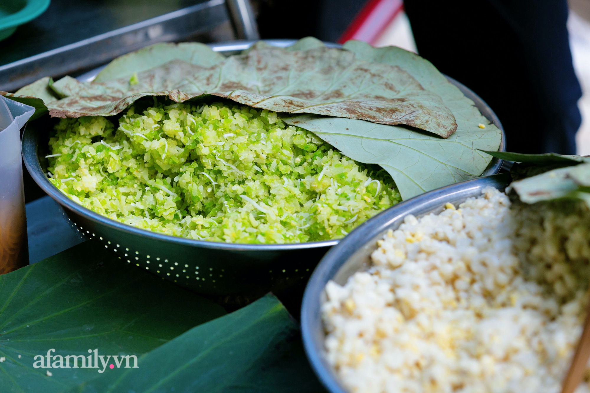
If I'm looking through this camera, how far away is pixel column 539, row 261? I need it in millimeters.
Approx. 353 millimeters
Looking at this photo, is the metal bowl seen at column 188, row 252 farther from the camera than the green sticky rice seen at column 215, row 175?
No
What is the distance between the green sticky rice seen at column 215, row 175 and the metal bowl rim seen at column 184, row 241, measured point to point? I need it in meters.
Approx. 0.103 meters
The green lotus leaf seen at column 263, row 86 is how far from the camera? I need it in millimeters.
Approx. 573 millimeters
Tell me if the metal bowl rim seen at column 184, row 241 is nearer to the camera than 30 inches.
Yes
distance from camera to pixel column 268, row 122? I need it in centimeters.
Approx. 49.8 centimeters
